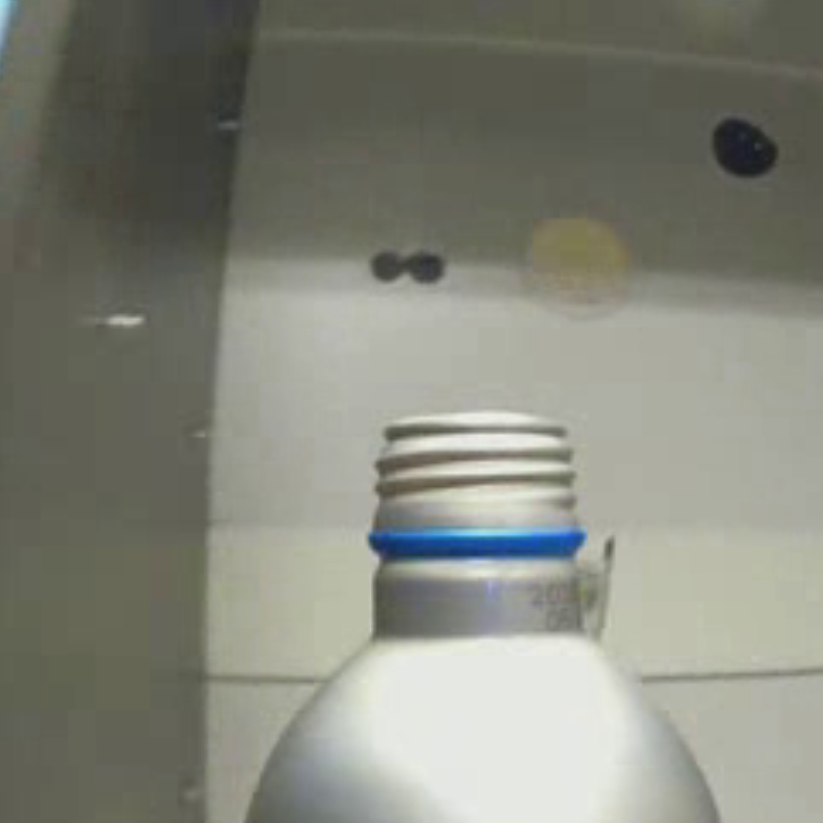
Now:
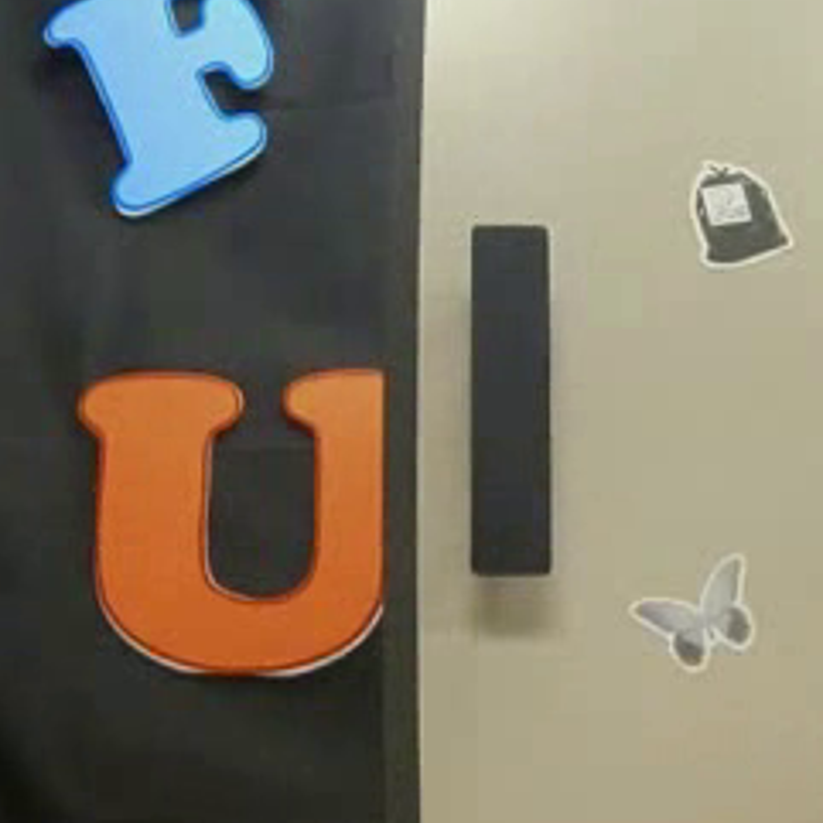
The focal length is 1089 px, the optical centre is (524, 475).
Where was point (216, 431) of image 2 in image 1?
out of view
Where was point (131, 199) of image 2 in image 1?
out of view
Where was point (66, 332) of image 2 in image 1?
out of view
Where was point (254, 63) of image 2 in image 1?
out of view
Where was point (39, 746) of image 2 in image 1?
out of view
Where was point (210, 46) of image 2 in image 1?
out of view
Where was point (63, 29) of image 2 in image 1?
out of view
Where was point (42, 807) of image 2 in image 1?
out of view
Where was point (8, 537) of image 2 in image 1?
out of view
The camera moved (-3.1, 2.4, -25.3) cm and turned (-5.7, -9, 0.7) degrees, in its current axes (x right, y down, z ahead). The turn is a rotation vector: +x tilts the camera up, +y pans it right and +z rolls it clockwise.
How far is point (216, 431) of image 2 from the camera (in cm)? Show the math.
In image 1: out of view, so can't triangulate
Estimated depth ~ 90.4 cm
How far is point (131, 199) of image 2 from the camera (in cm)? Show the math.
In image 1: out of view, so can't triangulate
Estimated depth ~ 95.1 cm
